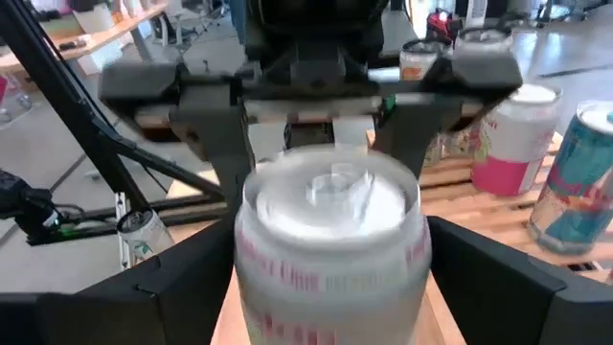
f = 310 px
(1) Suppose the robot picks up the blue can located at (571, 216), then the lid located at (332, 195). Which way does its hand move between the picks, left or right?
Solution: left
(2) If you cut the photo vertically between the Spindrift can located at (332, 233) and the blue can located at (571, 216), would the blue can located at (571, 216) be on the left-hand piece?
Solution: no
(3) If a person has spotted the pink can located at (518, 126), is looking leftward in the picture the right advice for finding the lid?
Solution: yes
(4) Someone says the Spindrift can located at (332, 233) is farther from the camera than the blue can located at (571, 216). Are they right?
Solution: no
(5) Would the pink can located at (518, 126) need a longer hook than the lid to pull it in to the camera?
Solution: yes
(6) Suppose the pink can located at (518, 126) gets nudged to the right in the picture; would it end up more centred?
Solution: no
